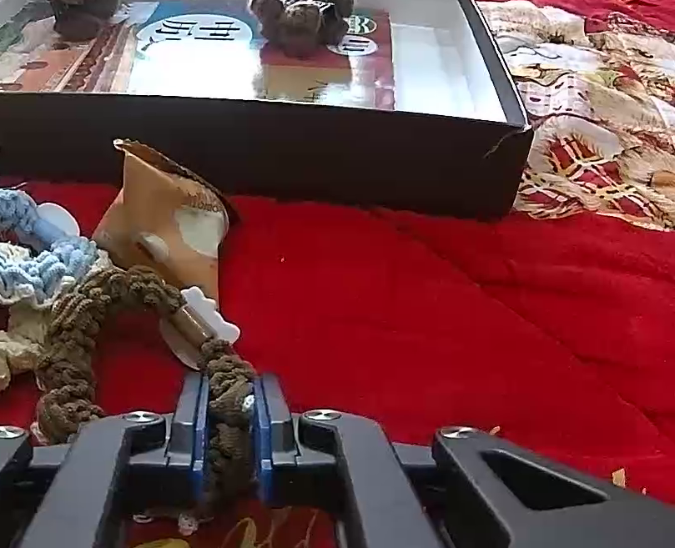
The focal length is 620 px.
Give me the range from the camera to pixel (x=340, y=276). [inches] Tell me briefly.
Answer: Along the camera's viewing axis, pixel (x=340, y=276) is 8.4 inches out.
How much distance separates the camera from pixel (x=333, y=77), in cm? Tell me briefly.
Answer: Along the camera's viewing axis, pixel (x=333, y=77) is 31.3 centimeters out.
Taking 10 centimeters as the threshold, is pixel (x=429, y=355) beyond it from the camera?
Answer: yes
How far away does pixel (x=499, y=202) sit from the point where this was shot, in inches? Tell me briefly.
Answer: The range from the camera to pixel (x=499, y=202) is 9.3 inches.
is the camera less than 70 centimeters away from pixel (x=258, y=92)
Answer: yes
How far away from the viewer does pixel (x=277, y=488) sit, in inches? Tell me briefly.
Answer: In camera coordinates, pixel (x=277, y=488) has a depth of 3.7 inches.
